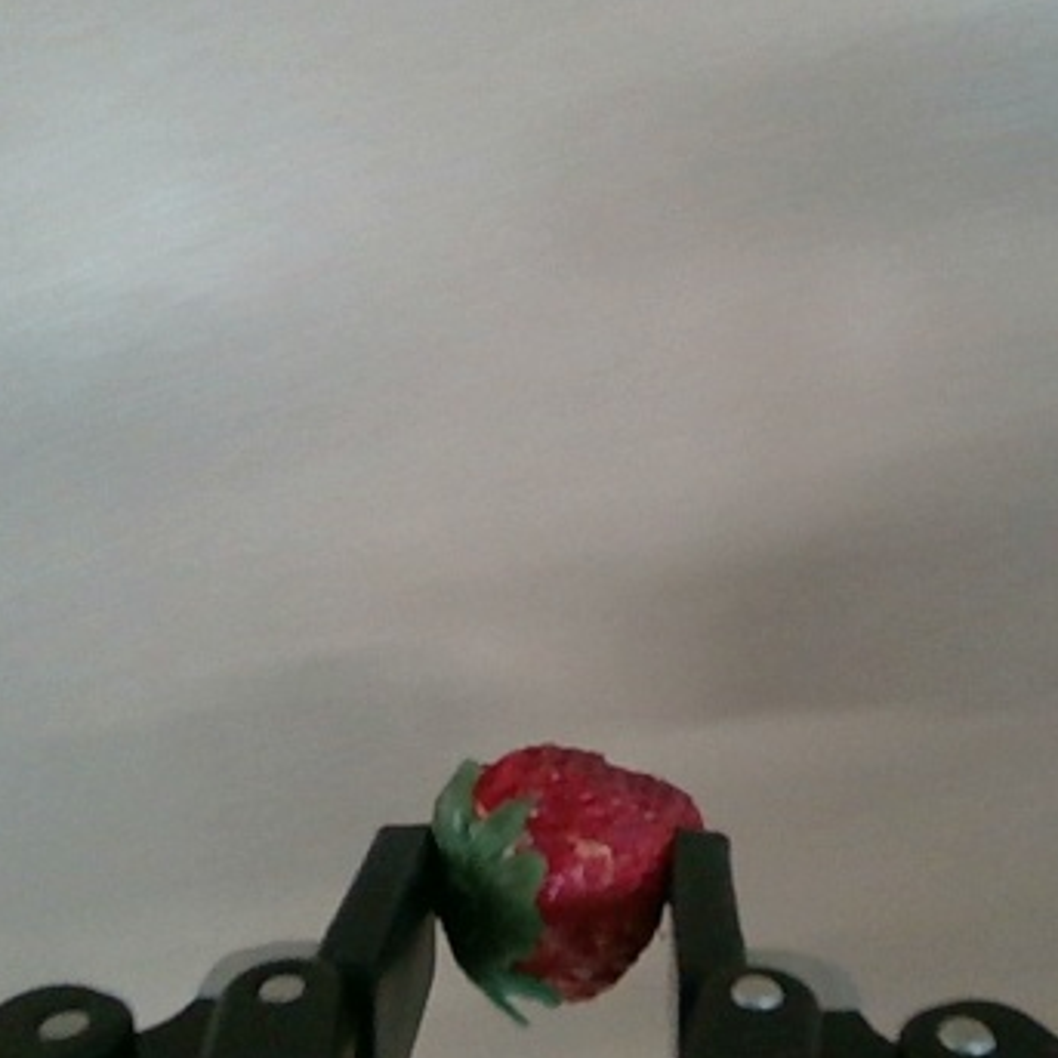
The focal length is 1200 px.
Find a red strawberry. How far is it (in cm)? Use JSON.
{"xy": [556, 840], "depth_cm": 14.0}
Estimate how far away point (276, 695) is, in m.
0.230
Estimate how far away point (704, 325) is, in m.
0.211
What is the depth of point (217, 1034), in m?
0.110
